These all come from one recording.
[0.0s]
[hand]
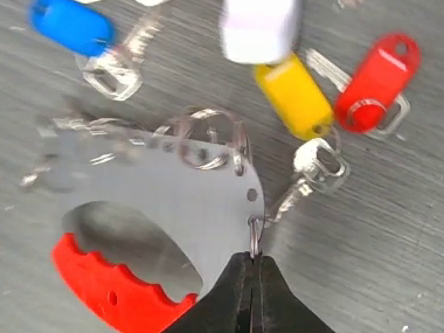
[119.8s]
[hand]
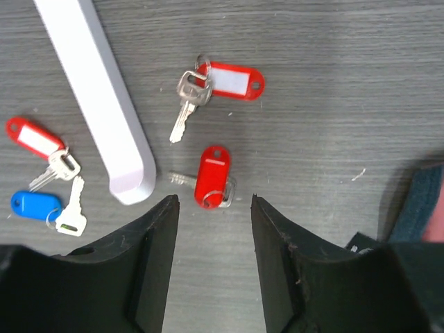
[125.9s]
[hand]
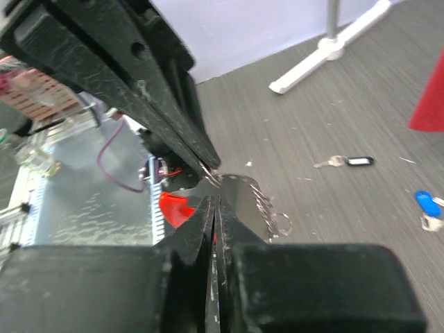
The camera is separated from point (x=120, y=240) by 0.59 m.
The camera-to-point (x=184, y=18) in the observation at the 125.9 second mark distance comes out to 0.68 m.
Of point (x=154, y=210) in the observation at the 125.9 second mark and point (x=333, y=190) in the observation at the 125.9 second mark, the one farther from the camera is point (x=154, y=210) in the observation at the 125.9 second mark.
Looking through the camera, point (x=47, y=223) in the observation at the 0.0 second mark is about 0.26 m away.
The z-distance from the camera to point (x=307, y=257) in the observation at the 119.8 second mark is 0.06 m.
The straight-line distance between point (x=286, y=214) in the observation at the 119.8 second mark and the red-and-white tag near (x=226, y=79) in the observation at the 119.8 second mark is 0.11 m.
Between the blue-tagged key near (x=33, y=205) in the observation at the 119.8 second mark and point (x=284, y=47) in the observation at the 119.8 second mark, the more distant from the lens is the blue-tagged key near (x=33, y=205) in the observation at the 119.8 second mark.
